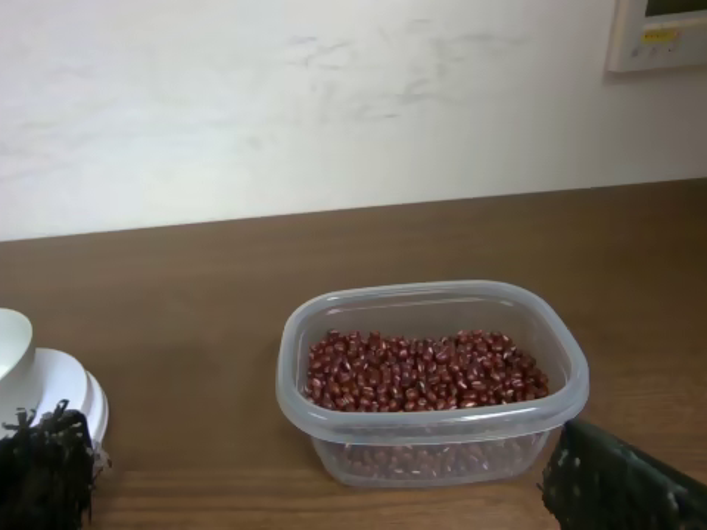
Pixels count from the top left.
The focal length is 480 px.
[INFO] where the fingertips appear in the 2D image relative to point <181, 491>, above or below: above
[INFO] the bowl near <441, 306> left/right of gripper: right
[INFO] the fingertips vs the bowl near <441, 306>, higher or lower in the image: lower
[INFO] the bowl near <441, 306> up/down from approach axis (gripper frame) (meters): 0.084 down
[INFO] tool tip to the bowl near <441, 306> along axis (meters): 0.201
